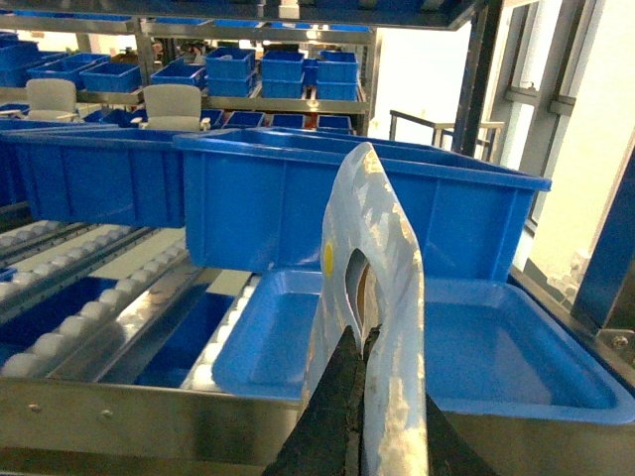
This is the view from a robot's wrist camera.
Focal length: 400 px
camera range gap the shallow blue tray at (476, 338) over the point at (231, 332):
7 centimeters
the shallow blue tray at (476, 338) → the point at (610, 385) length:
12 centimeters
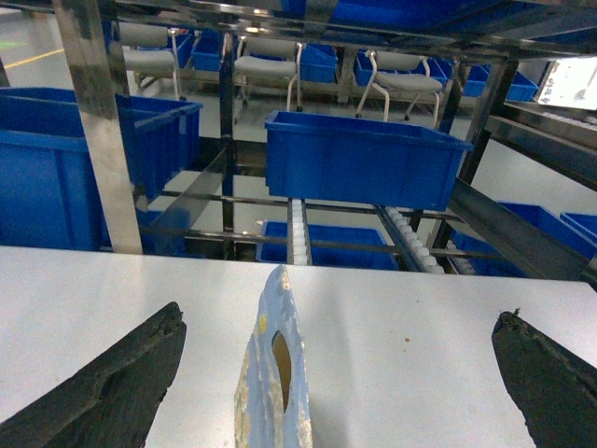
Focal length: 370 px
camera range gap the point at (118, 144) over the flower gift bag at (274, 373):
18 centimeters
the flower gift bag at (274, 373) → the point at (118, 144) length:
30 centimeters
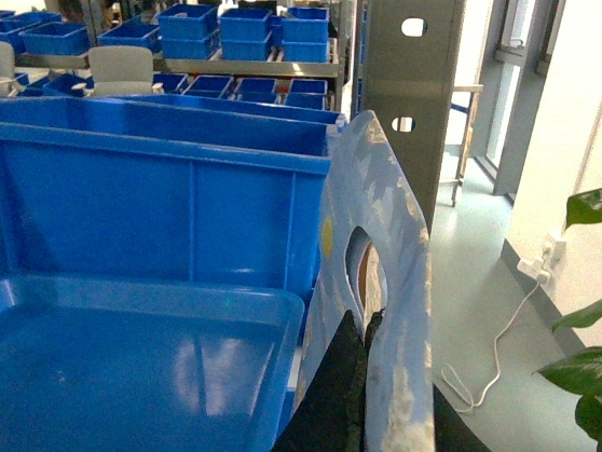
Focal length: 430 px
the point at (407, 93) → the point at (283, 166) length:
20 centimeters
